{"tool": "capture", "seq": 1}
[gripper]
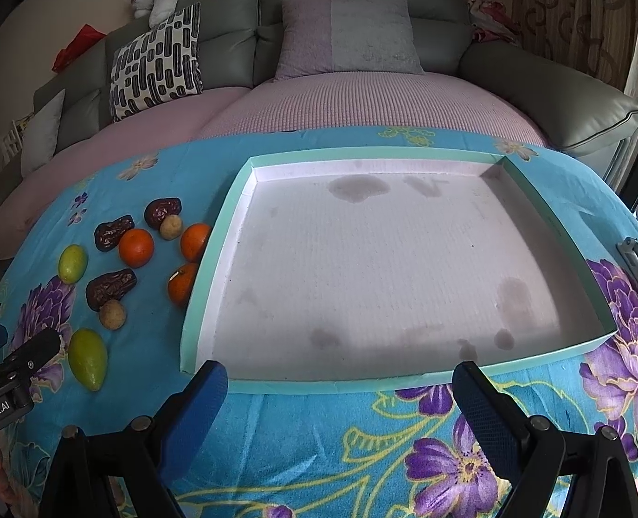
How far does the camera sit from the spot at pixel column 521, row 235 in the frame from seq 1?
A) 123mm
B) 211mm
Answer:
B
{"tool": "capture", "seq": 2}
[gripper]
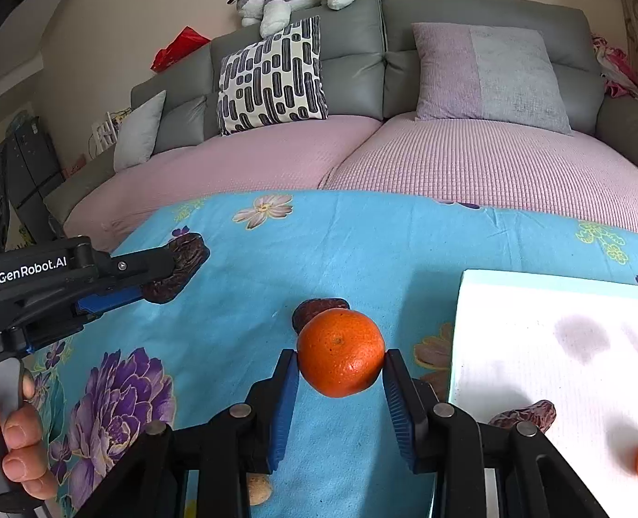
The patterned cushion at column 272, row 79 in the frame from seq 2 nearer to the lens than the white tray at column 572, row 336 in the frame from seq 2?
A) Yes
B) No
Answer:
B
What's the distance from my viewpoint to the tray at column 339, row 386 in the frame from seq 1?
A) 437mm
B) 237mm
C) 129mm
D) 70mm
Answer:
C
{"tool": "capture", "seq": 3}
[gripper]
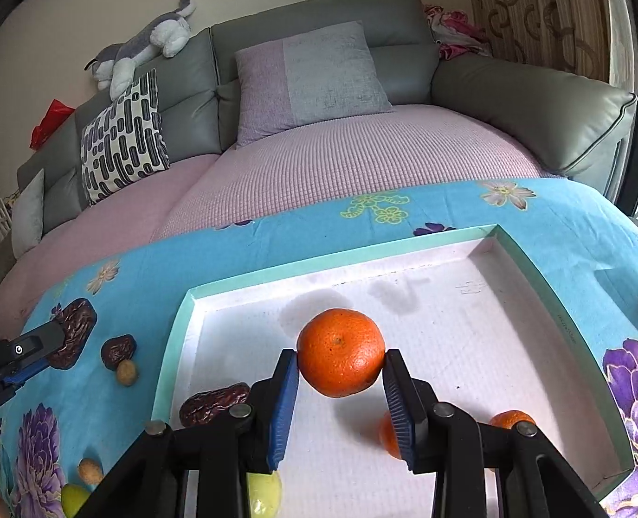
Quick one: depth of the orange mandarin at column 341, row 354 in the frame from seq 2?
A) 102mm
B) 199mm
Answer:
A
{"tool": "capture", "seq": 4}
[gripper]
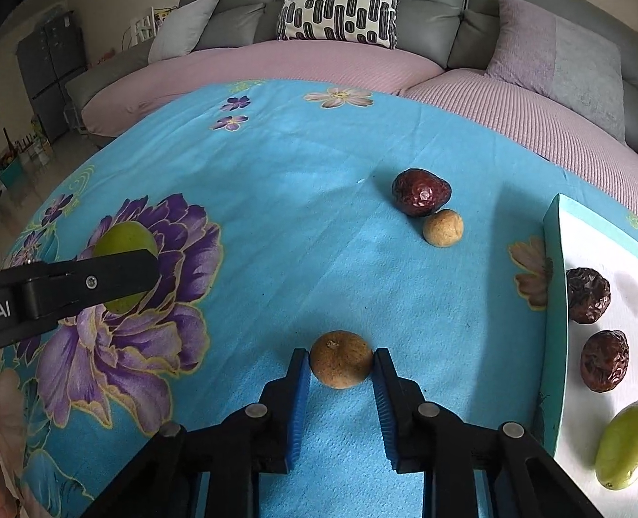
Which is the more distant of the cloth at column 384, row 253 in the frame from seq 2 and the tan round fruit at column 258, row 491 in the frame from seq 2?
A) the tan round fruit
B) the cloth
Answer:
B
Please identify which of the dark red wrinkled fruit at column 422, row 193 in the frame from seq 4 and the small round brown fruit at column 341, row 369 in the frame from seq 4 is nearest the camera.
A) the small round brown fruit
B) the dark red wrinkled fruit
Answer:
A
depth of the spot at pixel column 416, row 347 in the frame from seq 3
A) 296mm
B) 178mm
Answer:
B
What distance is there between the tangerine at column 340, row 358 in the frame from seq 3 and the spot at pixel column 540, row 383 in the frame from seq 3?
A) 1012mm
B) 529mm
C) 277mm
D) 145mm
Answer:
D
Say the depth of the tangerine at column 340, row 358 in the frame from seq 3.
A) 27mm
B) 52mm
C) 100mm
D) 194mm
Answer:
C
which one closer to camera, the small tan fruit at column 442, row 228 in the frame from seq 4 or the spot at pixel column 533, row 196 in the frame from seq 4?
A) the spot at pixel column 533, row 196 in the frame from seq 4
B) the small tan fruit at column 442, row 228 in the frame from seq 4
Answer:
B
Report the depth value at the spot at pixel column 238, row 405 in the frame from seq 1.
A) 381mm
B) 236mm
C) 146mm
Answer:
C
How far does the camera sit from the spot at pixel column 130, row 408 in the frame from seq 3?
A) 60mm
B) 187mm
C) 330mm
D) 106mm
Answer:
B
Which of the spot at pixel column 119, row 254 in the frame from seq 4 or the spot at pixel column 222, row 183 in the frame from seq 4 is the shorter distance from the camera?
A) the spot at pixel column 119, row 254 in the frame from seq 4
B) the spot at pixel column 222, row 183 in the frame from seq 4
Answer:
A
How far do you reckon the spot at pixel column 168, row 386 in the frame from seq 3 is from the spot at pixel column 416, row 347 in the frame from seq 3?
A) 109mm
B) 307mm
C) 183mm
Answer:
C
